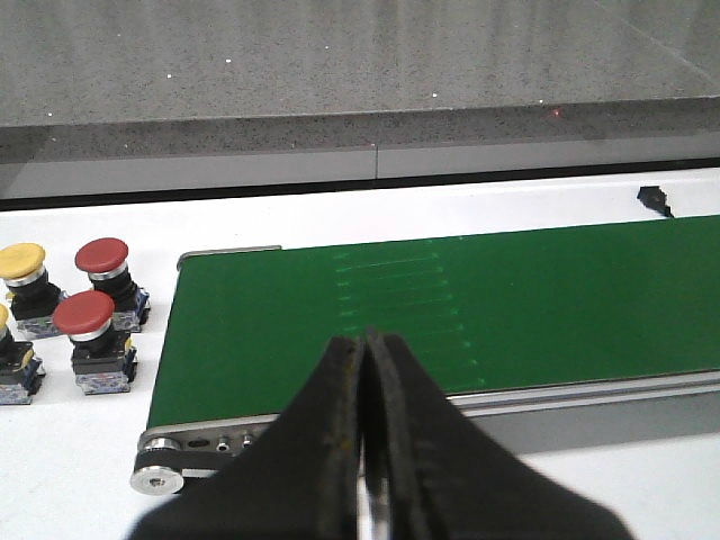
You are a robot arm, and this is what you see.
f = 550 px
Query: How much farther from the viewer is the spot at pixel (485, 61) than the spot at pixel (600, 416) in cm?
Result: approximately 27.3 cm
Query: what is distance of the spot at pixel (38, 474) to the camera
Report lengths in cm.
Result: approximately 35.9 cm
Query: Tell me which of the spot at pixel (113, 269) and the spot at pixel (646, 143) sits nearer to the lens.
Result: the spot at pixel (113, 269)
